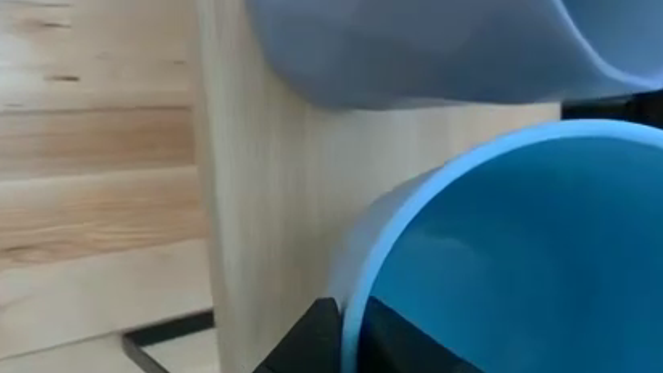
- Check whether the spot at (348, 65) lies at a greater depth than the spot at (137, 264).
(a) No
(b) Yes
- a
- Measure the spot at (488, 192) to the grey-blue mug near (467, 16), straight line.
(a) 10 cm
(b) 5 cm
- b
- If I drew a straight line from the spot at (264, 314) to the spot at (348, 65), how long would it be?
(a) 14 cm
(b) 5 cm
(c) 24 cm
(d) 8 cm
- d
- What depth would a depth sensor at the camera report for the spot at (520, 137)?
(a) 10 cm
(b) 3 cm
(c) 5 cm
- a
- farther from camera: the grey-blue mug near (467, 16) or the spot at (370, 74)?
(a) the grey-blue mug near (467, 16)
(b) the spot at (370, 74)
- b
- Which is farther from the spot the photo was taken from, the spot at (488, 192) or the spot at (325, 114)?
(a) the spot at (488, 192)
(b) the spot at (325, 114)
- b
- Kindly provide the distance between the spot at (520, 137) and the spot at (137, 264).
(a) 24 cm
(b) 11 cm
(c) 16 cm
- a
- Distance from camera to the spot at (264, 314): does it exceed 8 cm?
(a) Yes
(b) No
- a
